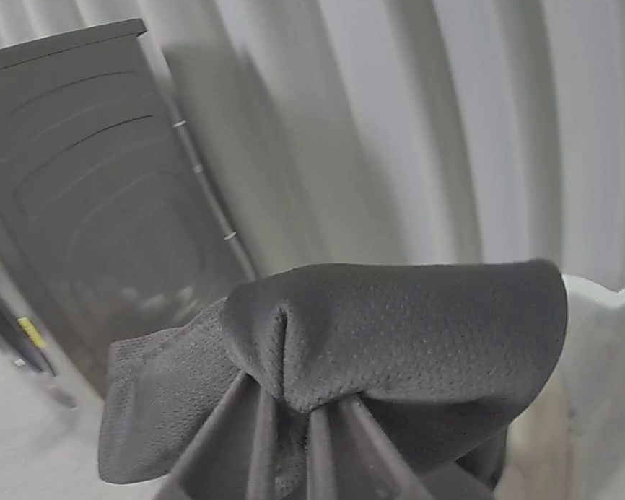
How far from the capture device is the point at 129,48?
53.6 cm

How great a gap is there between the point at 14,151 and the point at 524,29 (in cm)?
78.6

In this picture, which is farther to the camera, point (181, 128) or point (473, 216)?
point (473, 216)

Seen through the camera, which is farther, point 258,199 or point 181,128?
point 258,199

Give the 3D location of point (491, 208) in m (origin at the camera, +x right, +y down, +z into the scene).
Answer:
(0.361, -0.073, 0.721)

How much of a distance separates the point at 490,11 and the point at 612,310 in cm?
65.9

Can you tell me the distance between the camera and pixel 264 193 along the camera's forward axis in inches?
34.90

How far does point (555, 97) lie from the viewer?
565mm

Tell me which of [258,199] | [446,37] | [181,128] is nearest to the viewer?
[446,37]

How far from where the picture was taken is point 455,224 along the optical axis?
30.20 inches

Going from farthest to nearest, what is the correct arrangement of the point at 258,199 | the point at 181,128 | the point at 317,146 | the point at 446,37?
the point at 258,199 > the point at 317,146 > the point at 181,128 > the point at 446,37

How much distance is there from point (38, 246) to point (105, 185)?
142 millimetres

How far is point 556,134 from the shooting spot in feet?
1.967

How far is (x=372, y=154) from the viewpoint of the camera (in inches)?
30.66

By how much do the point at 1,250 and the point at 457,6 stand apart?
768 mm

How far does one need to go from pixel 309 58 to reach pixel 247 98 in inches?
7.43

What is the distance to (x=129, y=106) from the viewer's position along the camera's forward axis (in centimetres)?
54.5

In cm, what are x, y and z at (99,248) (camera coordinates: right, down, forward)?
(-30.9, 0.8, 50.3)

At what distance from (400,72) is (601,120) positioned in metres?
0.374

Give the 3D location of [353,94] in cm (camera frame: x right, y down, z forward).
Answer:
(8.6, -31.0, 71.2)

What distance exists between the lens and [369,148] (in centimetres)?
77.4

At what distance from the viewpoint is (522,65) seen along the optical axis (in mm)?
530
